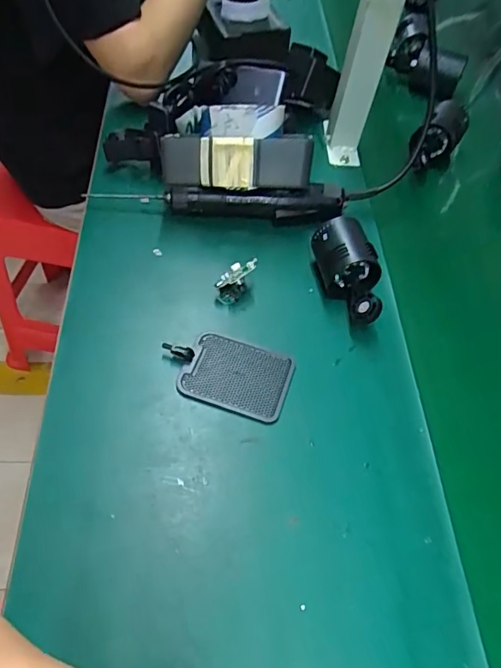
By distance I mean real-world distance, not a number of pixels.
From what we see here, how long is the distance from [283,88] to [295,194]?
0.567 feet

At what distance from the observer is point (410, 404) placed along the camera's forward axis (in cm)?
46.5

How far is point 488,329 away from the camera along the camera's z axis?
0.711 m

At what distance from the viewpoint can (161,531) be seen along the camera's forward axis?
36.2cm

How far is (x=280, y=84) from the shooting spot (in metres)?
0.674

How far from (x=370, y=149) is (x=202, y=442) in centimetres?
54.9

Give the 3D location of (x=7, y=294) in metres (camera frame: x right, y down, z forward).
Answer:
(-0.597, -0.095, 1.163)

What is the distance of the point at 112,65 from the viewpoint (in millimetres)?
746

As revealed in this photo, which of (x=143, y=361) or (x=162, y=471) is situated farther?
(x=143, y=361)

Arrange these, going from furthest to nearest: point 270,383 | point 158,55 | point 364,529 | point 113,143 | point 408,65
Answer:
1. point 408,65
2. point 158,55
3. point 113,143
4. point 270,383
5. point 364,529

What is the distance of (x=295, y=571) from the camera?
360mm

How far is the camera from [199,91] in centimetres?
67.4

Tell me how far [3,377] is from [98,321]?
3.155 ft

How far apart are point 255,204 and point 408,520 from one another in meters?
0.378

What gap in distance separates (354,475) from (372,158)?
0.530 metres

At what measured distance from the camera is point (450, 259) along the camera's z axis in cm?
73.6

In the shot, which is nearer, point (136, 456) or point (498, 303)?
point (136, 456)

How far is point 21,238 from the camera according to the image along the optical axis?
0.990m

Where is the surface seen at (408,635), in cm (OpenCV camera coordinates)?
(11.3, 21.8, 34.2)

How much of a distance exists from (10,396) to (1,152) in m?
0.616

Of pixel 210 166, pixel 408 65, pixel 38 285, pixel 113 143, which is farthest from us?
pixel 38 285

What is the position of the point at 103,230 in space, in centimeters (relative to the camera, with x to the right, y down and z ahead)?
(-17.3, -11.7, 57.4)

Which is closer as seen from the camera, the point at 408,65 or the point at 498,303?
the point at 498,303
